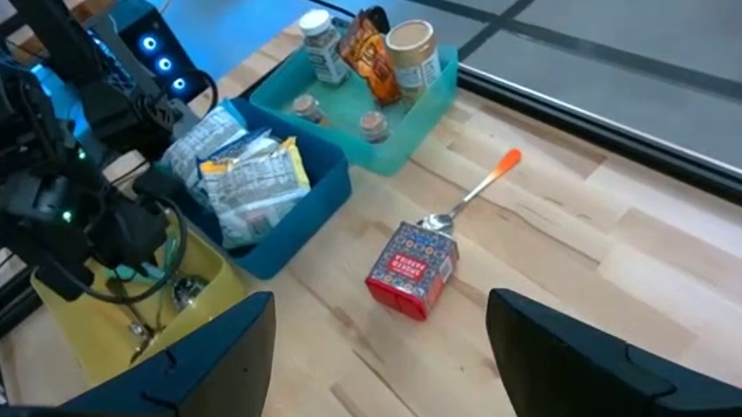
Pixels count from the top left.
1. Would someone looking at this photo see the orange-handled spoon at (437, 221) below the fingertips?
No
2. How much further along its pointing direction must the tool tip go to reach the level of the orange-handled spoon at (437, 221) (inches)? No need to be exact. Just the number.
15
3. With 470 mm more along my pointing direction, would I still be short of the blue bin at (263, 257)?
No
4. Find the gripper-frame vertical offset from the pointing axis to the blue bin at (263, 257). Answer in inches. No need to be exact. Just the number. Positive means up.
-6
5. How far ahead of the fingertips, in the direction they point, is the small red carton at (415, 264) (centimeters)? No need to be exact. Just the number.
31
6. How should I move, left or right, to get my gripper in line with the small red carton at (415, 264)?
right
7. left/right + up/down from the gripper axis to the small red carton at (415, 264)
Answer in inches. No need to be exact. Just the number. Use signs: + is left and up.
(-2, -5)
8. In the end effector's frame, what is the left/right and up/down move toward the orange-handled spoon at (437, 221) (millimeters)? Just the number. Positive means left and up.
(-90, -105)
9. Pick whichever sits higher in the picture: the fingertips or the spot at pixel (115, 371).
The fingertips
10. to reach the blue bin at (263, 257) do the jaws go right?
No
